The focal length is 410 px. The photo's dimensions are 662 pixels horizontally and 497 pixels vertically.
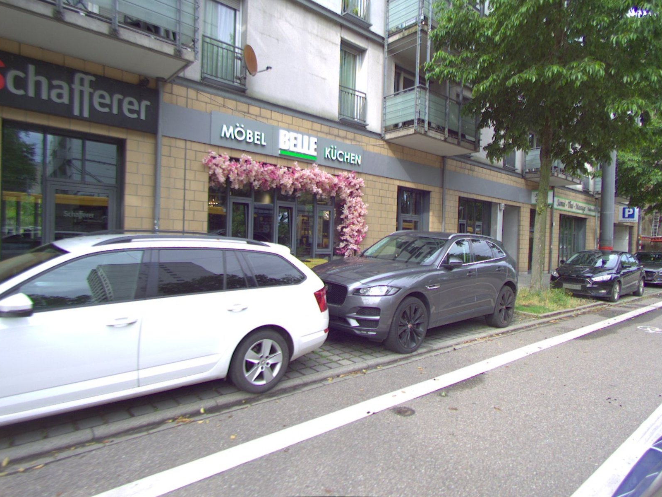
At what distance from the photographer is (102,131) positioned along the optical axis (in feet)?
24.3

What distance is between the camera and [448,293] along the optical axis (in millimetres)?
6174

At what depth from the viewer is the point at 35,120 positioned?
677 centimetres

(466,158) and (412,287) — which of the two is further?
(466,158)

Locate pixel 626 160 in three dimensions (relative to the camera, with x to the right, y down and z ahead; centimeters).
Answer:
(1473, -424, 2032)

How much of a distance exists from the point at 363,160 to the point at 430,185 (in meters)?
3.18

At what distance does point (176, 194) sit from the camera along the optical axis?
8.31m

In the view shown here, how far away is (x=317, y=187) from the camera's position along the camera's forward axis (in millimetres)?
10709

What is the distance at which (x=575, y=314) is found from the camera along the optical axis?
9182 millimetres

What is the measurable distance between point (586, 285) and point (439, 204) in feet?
16.2

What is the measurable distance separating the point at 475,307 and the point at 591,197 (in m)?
21.2

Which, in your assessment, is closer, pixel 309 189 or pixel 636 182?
pixel 309 189

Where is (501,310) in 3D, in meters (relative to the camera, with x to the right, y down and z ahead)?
(3.14, 1.09, 7.54)

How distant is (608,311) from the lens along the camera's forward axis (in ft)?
32.7

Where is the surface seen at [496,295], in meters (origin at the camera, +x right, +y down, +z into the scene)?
(2.88, 0.80, 7.15)

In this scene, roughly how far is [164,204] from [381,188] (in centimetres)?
629

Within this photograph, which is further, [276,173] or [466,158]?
[466,158]

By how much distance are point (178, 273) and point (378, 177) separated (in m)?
8.12

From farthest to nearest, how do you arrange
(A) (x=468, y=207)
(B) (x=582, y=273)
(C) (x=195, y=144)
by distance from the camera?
(A) (x=468, y=207) → (B) (x=582, y=273) → (C) (x=195, y=144)

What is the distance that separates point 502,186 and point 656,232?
2624 cm

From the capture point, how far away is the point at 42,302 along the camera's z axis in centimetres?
297

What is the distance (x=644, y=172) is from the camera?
2119cm

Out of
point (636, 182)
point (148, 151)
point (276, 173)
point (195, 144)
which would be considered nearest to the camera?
point (148, 151)
